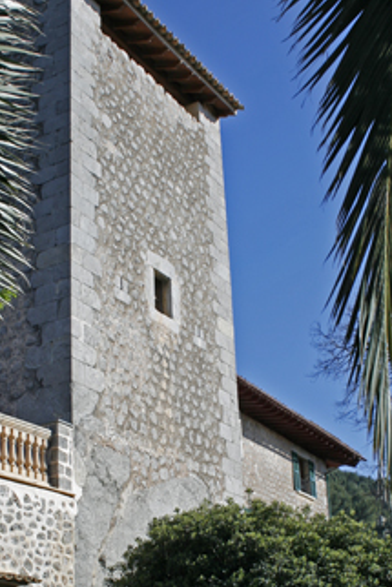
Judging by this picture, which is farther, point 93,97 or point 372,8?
point 93,97

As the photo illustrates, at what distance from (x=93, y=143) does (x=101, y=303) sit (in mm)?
2872

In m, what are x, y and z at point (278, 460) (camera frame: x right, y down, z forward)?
(2.02, 4.10, 21.88)

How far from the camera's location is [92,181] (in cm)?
1501

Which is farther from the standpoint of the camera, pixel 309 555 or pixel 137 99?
pixel 137 99

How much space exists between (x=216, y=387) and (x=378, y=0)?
14.6 m

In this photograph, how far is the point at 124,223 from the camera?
1567cm

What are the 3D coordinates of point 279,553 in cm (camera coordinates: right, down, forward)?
(98, 301, 1022)

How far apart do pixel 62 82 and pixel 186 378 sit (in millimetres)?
5421

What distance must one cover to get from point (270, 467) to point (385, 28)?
63.2 feet

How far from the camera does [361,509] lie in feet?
102

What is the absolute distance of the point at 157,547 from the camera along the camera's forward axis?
11.0 meters

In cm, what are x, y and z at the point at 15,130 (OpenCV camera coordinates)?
(-70, -62, 360)

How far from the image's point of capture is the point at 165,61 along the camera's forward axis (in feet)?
60.1

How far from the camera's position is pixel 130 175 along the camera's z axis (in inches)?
641

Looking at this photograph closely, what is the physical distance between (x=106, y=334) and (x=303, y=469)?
36.2ft

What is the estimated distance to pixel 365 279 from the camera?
284 centimetres

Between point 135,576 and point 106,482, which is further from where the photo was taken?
point 106,482

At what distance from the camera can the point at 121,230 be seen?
15488 mm

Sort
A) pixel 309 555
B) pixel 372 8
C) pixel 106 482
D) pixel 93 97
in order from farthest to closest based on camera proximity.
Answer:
1. pixel 93 97
2. pixel 106 482
3. pixel 309 555
4. pixel 372 8

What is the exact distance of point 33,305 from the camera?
13860mm

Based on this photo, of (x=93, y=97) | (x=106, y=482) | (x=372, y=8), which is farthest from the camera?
(x=93, y=97)

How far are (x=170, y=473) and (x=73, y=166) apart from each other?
5230 millimetres
